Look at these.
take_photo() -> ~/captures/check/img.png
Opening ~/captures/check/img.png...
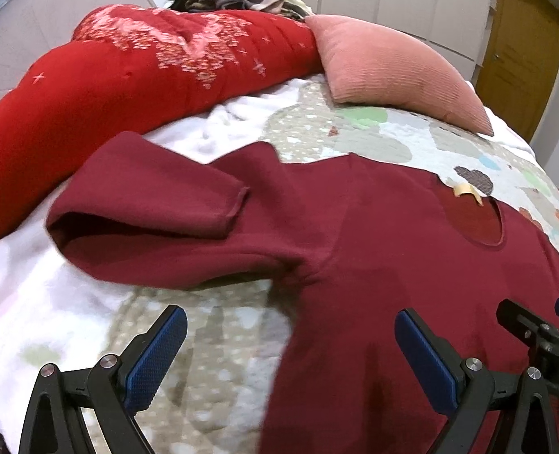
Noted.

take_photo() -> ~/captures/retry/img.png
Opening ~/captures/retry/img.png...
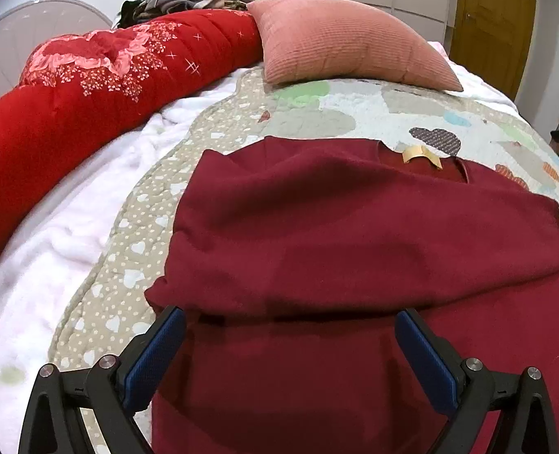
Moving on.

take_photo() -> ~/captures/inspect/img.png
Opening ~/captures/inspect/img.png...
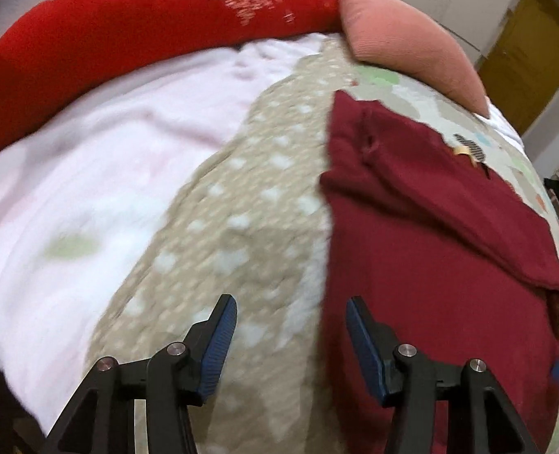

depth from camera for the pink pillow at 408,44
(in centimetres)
34.7
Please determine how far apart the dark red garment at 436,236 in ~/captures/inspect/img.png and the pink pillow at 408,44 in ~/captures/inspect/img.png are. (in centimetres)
42.1
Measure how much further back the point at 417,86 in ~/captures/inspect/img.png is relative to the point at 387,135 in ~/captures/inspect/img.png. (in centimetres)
20.8
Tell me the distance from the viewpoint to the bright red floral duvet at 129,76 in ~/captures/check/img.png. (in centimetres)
22.3
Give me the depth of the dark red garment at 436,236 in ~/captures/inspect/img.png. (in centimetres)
18.0
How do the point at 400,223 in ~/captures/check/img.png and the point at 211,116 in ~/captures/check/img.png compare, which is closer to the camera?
point at 400,223 in ~/captures/check/img.png
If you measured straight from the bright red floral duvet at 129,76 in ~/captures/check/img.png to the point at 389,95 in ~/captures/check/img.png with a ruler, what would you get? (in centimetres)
41.5
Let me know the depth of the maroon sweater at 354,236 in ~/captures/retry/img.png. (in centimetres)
16.0
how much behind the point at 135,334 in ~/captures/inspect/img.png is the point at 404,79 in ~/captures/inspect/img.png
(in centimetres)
29.5
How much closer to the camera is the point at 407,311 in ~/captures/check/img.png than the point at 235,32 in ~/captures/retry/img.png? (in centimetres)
33.7
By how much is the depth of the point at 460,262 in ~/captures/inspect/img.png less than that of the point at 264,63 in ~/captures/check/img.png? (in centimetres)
23.4
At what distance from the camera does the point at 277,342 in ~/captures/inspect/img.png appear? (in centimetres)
12.2
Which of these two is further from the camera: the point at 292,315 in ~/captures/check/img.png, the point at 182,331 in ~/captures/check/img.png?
point at 292,315 in ~/captures/check/img.png
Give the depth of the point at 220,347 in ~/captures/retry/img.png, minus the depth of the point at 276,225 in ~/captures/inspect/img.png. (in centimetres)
-4.0
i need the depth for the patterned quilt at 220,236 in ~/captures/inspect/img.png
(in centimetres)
14.8
